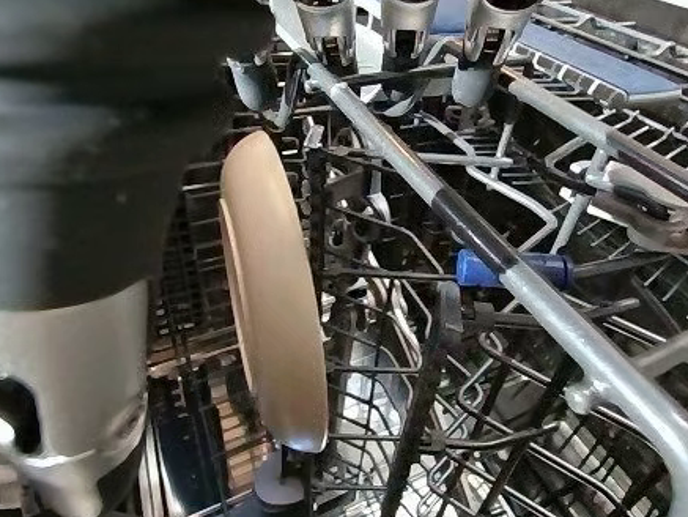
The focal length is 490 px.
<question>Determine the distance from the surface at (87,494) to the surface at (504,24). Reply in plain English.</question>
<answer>Measured point to point, the surface at (87,494) and the surface at (504,24) are 5.1 inches apart.</answer>
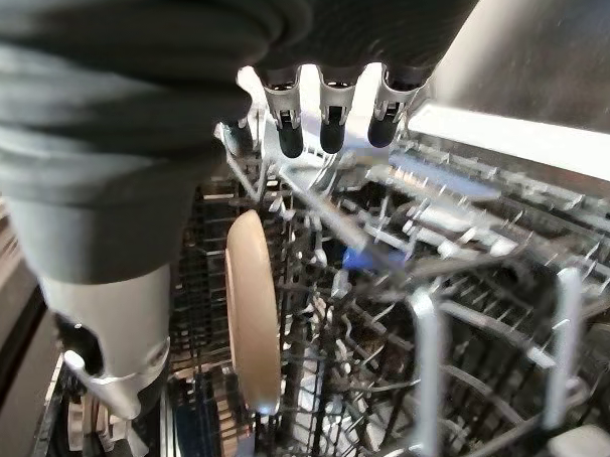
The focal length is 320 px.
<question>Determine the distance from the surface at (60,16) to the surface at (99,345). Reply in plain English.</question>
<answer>Measured point to point, the surface at (60,16) and the surface at (99,345) are 2.4 inches apart.</answer>
